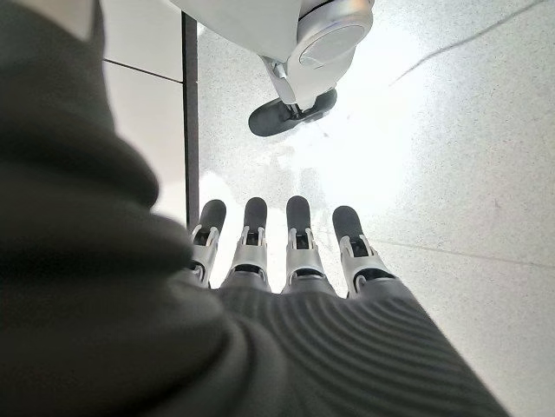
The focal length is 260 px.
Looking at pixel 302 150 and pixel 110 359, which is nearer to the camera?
pixel 110 359

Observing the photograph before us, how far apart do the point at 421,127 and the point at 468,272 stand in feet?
0.933

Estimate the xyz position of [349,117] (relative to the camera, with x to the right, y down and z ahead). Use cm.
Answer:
(17.7, -17.5, 49.0)

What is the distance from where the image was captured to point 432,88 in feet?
1.427

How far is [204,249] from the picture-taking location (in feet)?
0.347

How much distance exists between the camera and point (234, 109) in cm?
55.3

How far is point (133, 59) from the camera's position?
38.1 cm

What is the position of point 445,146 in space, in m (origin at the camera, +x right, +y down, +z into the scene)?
(0.331, -0.111, 0.450)

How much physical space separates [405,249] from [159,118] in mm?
526

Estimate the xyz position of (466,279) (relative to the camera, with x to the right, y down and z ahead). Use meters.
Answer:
(0.398, 0.131, 0.486)

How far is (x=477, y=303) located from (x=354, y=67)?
500 mm

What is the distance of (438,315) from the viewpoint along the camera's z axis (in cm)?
52.0

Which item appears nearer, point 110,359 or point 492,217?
point 110,359

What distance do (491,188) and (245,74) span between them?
49.4 centimetres

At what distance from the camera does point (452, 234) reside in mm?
477

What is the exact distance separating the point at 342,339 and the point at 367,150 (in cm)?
49.5

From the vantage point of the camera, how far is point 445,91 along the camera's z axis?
16.93 inches

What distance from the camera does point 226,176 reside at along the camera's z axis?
59.9cm

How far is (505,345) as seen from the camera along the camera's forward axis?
19.21 inches

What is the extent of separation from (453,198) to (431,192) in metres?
0.037
